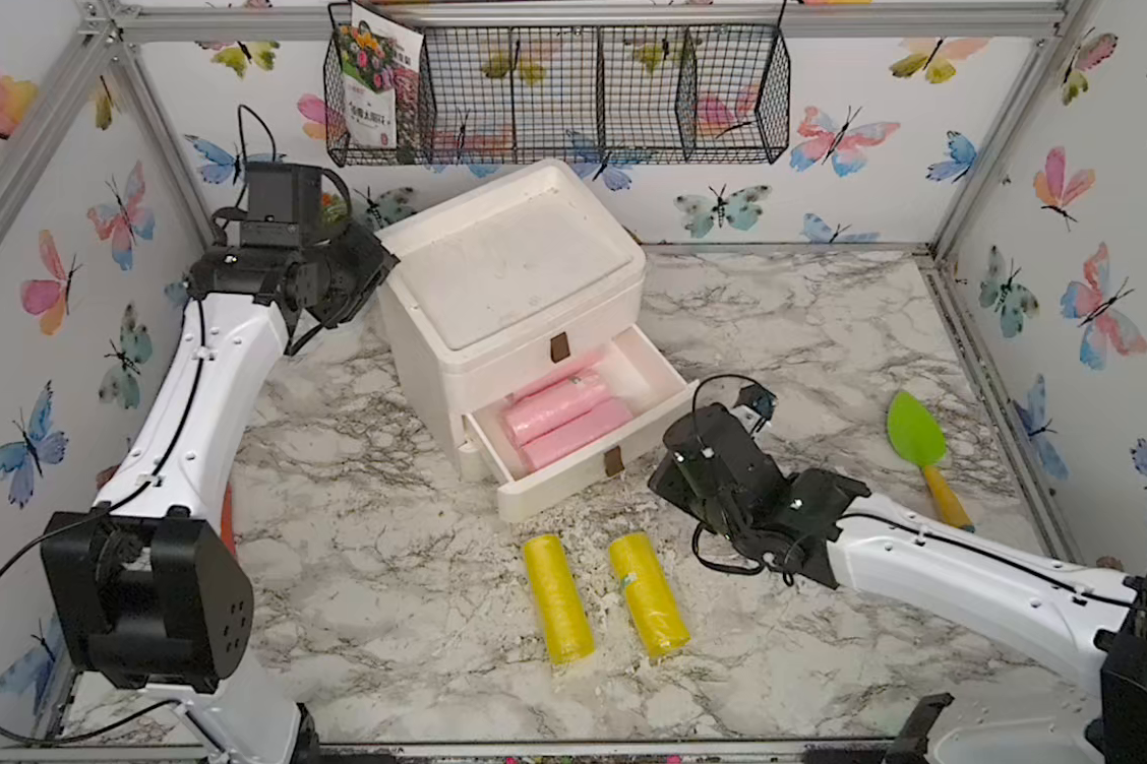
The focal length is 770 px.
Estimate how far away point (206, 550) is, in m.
0.446
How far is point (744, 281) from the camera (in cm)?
119.6
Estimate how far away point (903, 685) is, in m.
0.824
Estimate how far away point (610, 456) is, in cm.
85.2
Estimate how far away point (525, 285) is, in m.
0.863
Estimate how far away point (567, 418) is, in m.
0.893
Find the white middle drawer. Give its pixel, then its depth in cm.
(541, 439), 88.0 cm
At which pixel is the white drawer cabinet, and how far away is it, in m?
(512, 304), 0.850 m
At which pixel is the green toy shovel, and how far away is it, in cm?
(914, 431), 101.6 cm
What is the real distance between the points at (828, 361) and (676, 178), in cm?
35.3
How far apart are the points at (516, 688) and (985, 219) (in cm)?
97.4
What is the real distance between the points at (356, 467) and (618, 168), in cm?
57.6
